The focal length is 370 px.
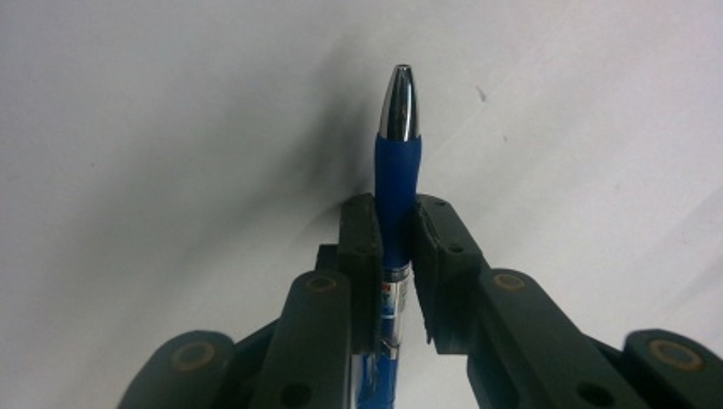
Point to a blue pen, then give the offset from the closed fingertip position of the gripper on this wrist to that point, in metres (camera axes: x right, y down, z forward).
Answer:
[396, 162], offset (-0.001, -0.016, -0.026)

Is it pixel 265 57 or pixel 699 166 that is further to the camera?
pixel 699 166

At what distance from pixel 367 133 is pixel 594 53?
0.255 ft

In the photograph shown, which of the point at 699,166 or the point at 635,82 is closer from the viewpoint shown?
the point at 635,82

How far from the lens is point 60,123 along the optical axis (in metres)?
0.09

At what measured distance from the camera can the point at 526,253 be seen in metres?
0.15

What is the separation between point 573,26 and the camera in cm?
11.1

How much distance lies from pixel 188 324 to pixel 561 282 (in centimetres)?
15.5

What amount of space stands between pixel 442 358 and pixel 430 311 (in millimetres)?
104

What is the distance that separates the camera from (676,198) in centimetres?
16.1

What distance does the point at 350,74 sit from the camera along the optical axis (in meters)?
0.10

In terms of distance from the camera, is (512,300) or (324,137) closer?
(512,300)

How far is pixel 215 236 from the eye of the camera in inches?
4.40

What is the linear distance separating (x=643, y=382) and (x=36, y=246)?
0.14 m

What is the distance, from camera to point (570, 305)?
0.582 feet

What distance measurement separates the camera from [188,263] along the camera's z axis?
113mm

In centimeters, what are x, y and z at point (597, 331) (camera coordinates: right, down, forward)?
(12.6, 6.8, 19.5)

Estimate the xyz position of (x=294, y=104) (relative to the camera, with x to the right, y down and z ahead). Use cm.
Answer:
(-1.8, -2.7, 10.0)
